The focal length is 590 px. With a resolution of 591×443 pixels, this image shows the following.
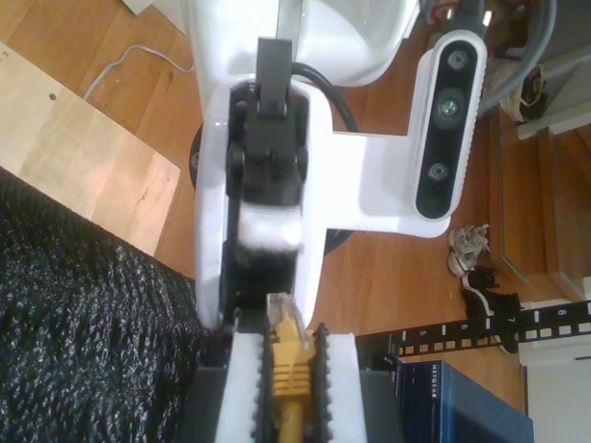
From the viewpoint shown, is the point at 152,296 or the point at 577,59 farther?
the point at 577,59

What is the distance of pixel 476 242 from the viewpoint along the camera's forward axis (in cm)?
365.1

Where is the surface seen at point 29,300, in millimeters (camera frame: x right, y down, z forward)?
(-223, 67, 498)

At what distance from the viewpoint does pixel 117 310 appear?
560 mm

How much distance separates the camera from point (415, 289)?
9.433 ft

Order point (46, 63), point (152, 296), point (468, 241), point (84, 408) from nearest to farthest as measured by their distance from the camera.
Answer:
point (84, 408), point (152, 296), point (46, 63), point (468, 241)

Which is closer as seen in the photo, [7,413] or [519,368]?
[7,413]

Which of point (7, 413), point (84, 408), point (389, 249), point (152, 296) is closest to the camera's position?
point (7, 413)

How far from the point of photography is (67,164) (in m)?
0.68

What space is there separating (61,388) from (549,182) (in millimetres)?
3918

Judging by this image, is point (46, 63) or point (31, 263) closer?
point (31, 263)

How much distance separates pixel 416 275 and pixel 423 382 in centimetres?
241.4

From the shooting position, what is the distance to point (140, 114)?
190.8cm

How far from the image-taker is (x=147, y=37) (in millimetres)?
1998

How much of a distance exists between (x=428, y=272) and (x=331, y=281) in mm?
862

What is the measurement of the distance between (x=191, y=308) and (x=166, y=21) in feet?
5.53

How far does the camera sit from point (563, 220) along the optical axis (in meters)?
3.81

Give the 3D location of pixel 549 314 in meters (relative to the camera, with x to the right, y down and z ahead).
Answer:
(0.223, 0.082, 0.520)

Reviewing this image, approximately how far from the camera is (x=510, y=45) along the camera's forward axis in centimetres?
442.7

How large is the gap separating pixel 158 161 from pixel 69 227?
10.17 inches

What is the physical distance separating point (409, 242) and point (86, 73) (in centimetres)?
175.4

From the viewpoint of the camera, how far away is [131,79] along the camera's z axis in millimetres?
1910

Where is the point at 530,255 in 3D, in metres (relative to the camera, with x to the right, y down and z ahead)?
(1.479, 0.215, 3.708)
